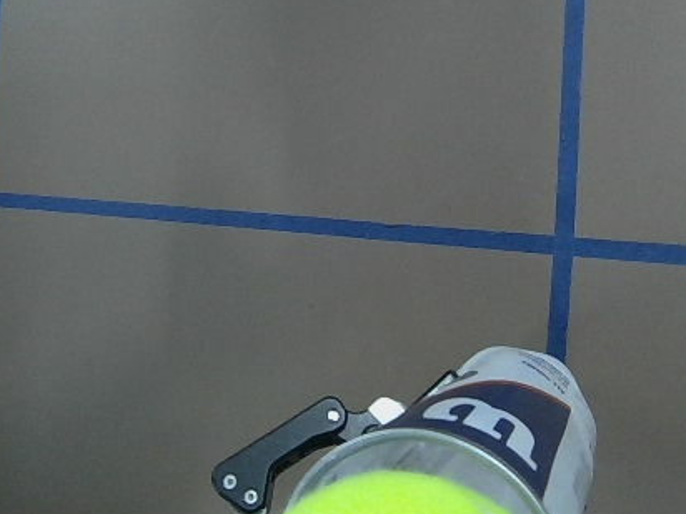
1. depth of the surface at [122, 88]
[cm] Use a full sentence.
From where the picture was taken, the surface at [122, 88] is about 49.6 centimeters away.
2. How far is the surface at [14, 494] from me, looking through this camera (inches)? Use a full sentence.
The surface at [14, 494] is at a depth of 20.7 inches.
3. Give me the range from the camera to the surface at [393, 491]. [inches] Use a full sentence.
The surface at [393, 491] appears at a camera distance of 5.5 inches.
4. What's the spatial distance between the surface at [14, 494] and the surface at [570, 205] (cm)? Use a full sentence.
The surface at [14, 494] and the surface at [570, 205] sit about 40.7 centimeters from each other.
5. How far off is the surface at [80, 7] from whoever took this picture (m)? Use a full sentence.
In camera coordinates, the surface at [80, 7] has a depth of 0.507 meters.
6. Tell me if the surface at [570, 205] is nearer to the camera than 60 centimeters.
yes
